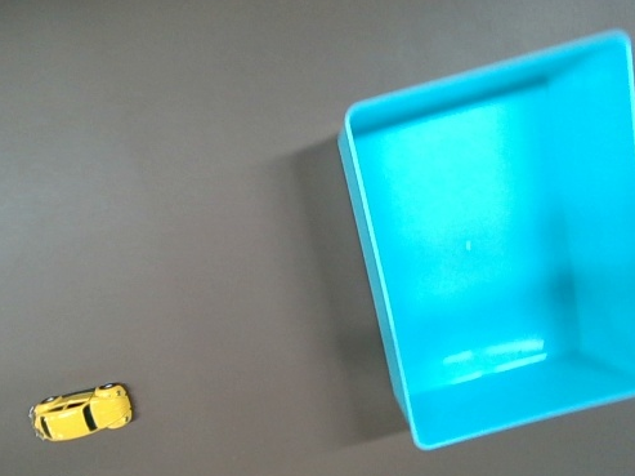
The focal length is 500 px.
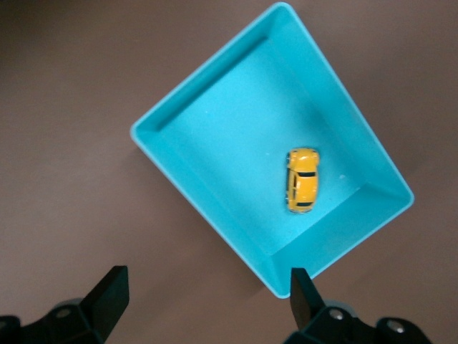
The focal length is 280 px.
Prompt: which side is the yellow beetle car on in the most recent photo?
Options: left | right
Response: right

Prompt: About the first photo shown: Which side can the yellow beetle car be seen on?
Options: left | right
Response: left

